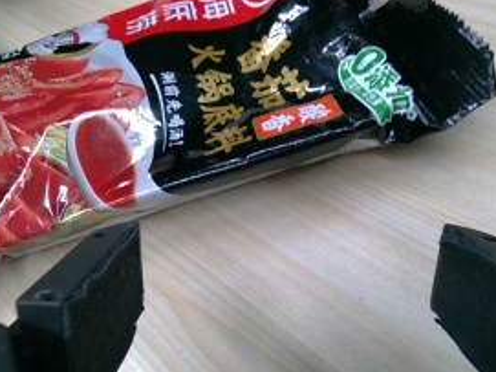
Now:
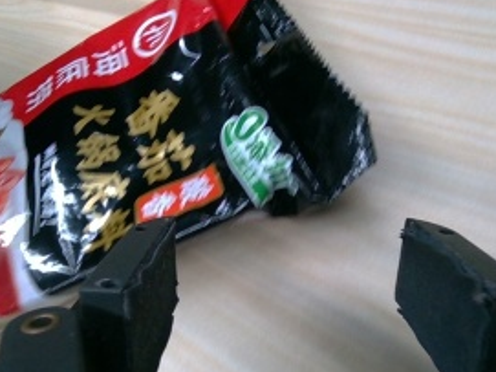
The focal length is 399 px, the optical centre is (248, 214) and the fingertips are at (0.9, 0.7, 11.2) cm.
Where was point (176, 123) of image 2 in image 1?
[289, 62]
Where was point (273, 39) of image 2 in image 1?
out of view
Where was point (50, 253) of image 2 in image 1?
[170, 155]
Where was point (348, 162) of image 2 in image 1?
[467, 97]
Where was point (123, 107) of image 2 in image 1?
[234, 48]
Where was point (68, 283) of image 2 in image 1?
[187, 182]
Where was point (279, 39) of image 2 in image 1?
out of view
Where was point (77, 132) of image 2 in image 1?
[195, 67]
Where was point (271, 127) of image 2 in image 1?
[390, 63]
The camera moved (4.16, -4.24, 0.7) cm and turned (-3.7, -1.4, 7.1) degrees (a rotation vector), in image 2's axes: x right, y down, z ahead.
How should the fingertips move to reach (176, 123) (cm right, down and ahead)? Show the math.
In image 1: (289, 62)
Lens distortion: small
Without the rotation = (289, 62) rotated by (3.7, 1.4, -7.1) degrees = (279, 27)
Parallax in x = 279 - 176 = 103 px
Pixels from centre = 279 - 248 = 31 px
Depth = (focal length × move right - pixels from centre × move ahead) / parallax = (399 × 4.16 - 31 × 0.7) / 103 = (1659.84 - 21.7) / 103 = 1638.14 / 103 = 15.9 cm
Right of the camera = (x - centre x) × depth / focal length = (176 - 248) × 15.9 / 399 = -2.9 cm
Down from the camera = (y - centre y) × depth / focal length = (123 - 214) × 15.9 / 399 = -3.6 cm
Offset = (right, down, depth) - fingertips = (-2.9, -3.6, 15.9) - (0.9, 0.7, 11.2) = (-3.8, -4.3, 4.7) cm
Would the fingertips close on that exact spot? no
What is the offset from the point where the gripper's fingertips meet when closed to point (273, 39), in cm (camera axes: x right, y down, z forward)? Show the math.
In image 1: out of view, so can't triangulate
Depth ≈ 15.7 cm
Right of the camera = (x - centre x) × depth / focal length = (273 - 248) × 15.7 / 399 = 1.0 cm
Down from the camera = (y - centre y) × depth / focal length = (39 - 214) × 15.7 / 399 = -6.9 cm
Offset = (right, down, depth) - fingertips = (1.0, -6.9, 15.7) - (0.9, 0.7, 11.2) = (0.1, -7.6, 4.5) cm
Would the fingertips close on that exact spot? no
